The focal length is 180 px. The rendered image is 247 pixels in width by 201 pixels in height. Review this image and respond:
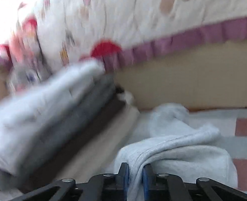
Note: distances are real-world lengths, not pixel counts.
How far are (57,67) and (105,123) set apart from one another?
1.303 feet

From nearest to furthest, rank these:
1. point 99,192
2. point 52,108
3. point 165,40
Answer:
point 99,192, point 52,108, point 165,40

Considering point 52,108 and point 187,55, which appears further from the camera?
point 187,55

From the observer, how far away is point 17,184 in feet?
0.815

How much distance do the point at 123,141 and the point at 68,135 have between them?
147mm

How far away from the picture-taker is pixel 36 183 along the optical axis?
0.260 m

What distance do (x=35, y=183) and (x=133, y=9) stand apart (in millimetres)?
409

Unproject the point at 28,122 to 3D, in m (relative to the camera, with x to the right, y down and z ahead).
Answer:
(-0.148, 0.030, 0.267)

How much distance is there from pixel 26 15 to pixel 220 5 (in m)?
0.765

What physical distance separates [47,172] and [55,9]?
530 millimetres

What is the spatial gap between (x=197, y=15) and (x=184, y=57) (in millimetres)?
108

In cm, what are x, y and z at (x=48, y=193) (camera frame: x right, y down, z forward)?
(-3.6, 4.2, 7.6)

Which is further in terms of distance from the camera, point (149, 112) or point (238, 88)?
point (149, 112)

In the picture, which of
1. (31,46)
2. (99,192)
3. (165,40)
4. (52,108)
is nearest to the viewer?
(99,192)

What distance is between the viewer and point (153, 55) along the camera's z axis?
0.445m

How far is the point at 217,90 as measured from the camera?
0.411 meters

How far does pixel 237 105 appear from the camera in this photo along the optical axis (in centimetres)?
39.7

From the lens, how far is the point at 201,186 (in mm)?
77

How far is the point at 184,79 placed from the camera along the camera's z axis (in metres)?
0.445

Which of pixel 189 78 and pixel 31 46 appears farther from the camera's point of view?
pixel 31 46

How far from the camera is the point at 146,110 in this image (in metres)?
0.541

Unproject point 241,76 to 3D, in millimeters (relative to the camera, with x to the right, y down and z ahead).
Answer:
(259, -62, 360)

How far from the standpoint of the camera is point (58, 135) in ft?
1.013
